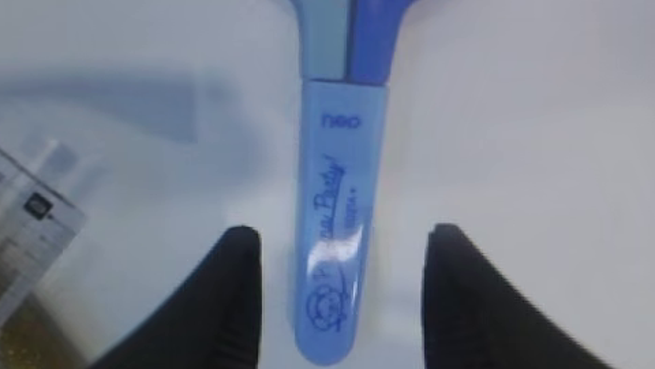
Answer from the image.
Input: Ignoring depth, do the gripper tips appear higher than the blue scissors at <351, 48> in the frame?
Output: No.
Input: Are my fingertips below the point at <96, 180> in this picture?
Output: Yes.
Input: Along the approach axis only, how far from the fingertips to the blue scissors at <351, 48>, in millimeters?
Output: About 44 mm, forward only.
